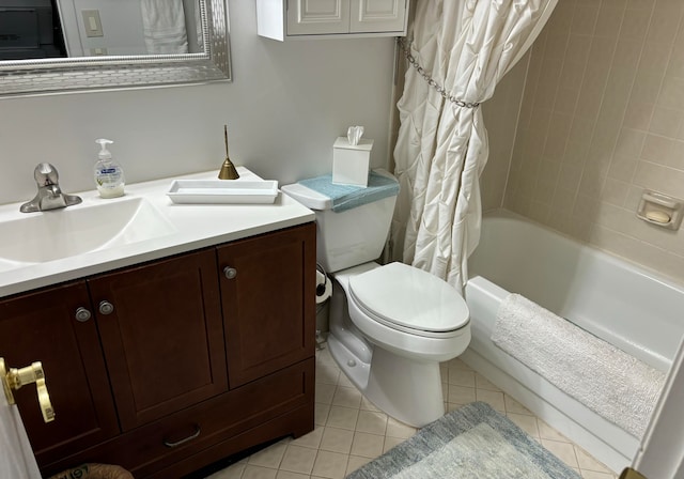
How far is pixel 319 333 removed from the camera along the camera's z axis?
233 centimetres

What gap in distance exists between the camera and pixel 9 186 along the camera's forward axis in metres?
1.46

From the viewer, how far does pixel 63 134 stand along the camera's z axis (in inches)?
58.5

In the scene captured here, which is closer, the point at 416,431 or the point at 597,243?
the point at 416,431

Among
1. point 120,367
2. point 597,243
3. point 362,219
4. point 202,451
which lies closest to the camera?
point 120,367

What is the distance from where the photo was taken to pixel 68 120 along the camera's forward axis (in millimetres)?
1479

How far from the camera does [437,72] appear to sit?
6.23 ft

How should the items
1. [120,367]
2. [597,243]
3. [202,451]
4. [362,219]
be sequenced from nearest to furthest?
[120,367] → [202,451] → [362,219] → [597,243]

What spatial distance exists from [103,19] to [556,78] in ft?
6.06

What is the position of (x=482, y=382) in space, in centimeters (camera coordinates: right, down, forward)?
(58, 59, 213)

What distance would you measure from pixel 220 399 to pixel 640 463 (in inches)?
50.5

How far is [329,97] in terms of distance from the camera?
1.93m

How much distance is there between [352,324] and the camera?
2.21 metres

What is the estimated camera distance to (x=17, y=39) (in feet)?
4.38

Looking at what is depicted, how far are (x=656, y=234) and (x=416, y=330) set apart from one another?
1.15 m

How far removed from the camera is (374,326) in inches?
70.8

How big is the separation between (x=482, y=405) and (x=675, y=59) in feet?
4.86

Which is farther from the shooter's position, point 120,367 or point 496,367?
point 496,367

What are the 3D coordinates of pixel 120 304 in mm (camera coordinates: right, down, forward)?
(-546, 159, 1270)

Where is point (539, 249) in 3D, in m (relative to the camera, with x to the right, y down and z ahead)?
(0.95, 0.05, 2.48)

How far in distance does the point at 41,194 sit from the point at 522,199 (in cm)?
210

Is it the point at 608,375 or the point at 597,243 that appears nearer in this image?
the point at 608,375

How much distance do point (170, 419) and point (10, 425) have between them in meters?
0.75
